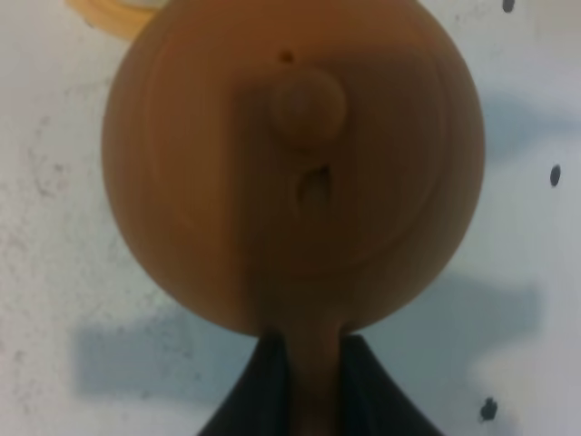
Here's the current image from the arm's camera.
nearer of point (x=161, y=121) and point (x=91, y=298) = point (x=161, y=121)
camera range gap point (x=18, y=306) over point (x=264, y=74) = 0.042 m
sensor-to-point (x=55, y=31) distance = 0.180 m
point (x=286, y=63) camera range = 0.137 m
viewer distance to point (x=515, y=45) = 0.241 m
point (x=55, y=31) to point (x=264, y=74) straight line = 0.085 m
